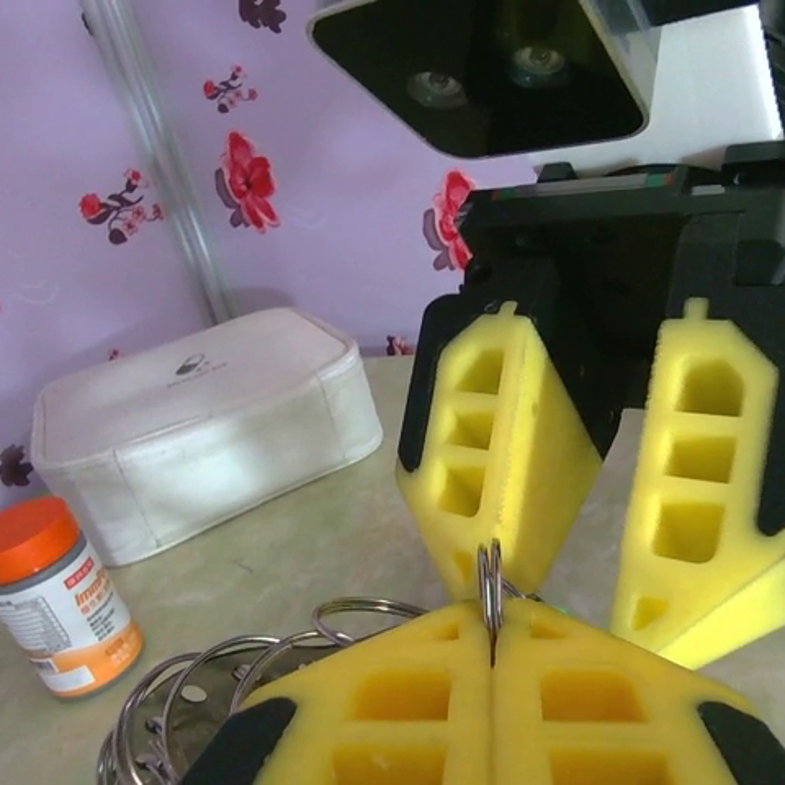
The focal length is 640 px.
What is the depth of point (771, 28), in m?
0.158
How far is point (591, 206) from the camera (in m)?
0.130
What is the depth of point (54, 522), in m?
0.339
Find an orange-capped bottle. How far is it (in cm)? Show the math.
Location: (30, 556)
Edges: (0, 512), (109, 683)
Size in pixels = sqrt((109 - 0)**2 + (683 - 512)**2) = 203 px
Physical size ~ 11.4 cm
Depth = focal length * physical size / size in pixels = 640 * 11.4 / 203 = 35.9 cm
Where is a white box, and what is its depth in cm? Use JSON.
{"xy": [167, 440], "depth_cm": 46.6}
